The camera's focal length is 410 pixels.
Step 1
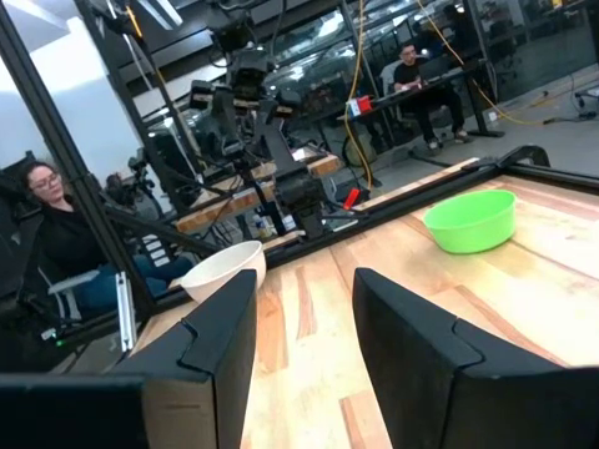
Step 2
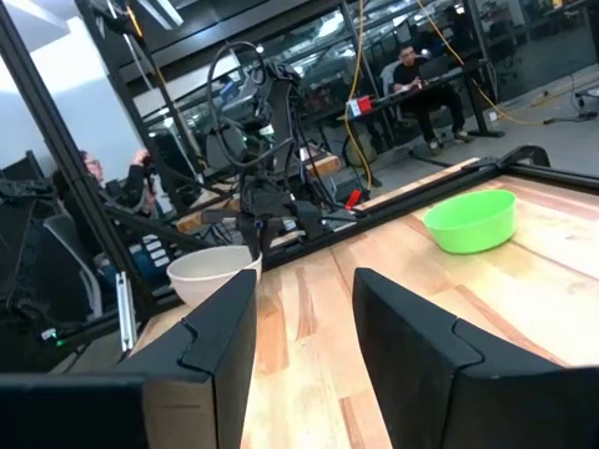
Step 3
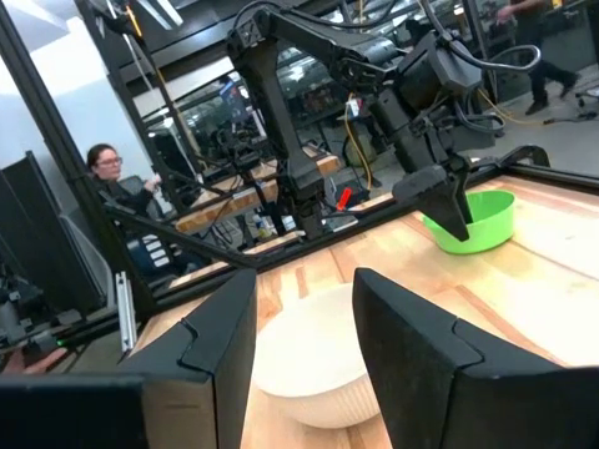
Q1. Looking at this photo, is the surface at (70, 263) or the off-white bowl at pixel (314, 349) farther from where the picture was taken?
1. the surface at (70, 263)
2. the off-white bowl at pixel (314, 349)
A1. 1

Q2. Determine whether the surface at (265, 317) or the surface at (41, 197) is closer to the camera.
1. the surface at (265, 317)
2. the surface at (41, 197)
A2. 1

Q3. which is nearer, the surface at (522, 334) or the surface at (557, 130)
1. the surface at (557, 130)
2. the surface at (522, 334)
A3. 2

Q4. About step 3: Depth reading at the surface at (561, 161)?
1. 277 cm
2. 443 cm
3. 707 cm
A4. 1

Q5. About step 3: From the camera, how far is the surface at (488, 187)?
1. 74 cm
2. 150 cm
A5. 1

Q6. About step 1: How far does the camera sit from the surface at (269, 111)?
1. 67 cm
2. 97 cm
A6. 1

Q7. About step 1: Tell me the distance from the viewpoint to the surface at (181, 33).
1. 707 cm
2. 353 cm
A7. 2

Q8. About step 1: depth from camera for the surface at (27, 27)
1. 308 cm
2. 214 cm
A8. 1

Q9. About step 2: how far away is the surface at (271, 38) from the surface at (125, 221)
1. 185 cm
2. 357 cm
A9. 2

